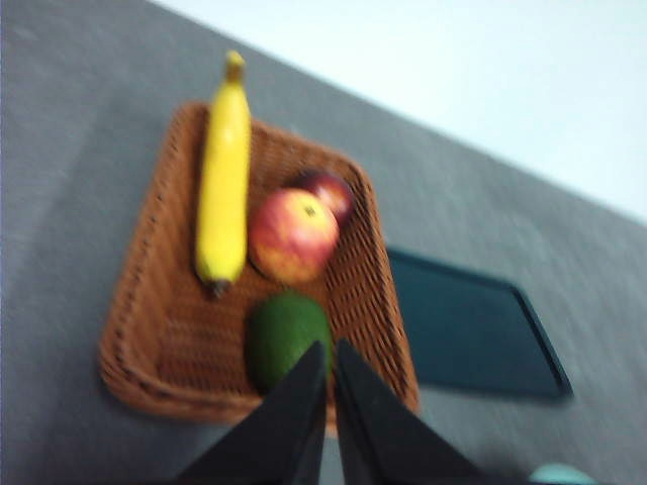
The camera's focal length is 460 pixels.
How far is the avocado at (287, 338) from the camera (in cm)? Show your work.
Actual size ≈ 6.2 cm
Endpoints: (245, 353), (329, 324)
Apparent size = √((329 − 245)² + (353 − 324)²) = 89 px
Distance = focal length × actual size ÷ apparent size = 460 × 6.2 ÷ 89 = 32.0 cm
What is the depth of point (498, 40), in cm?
71.8
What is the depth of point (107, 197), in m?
0.373
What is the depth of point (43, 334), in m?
0.282
